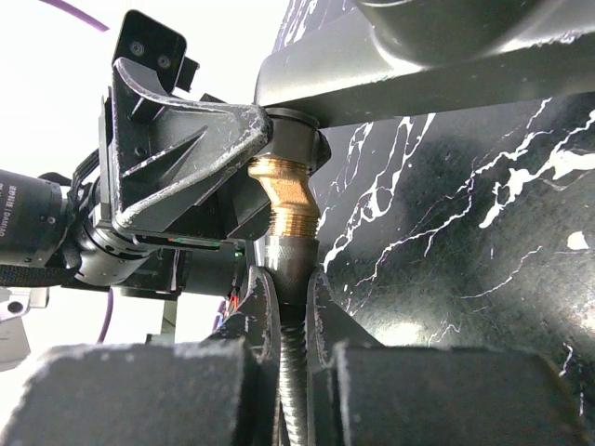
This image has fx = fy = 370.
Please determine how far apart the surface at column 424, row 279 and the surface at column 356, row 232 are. The direct distance between the surface at column 424, row 279 and the surface at column 356, row 232 works out to 6.7 cm.
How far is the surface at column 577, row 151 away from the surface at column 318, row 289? Straight-line distance, the surface at column 577, row 151 to the surface at column 318, row 289: 9.3 cm.
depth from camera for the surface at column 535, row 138 The camera sees the surface at column 535, row 138 at a depth of 12.8 cm.
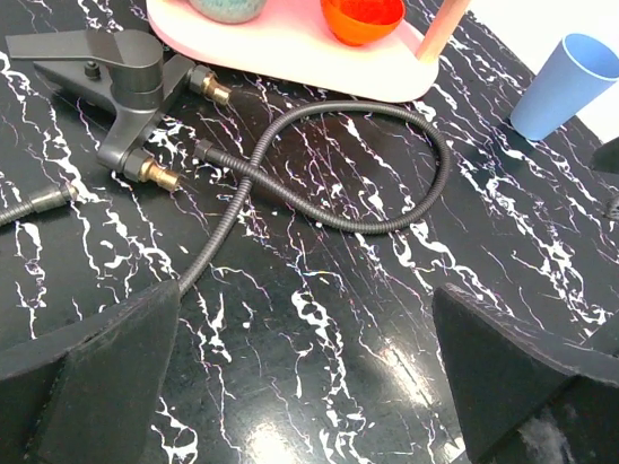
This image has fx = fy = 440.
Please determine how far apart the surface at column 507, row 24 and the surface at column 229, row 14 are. The direct distance between the surface at column 507, row 24 and the surface at column 229, row 14 works out to 52.4 cm.
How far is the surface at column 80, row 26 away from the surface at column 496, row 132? Straight-line distance, the surface at column 80, row 26 to the surface at column 496, row 132: 56.4 cm.
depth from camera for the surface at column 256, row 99 The camera sees the surface at column 256, row 99 at a depth of 54.4 cm.
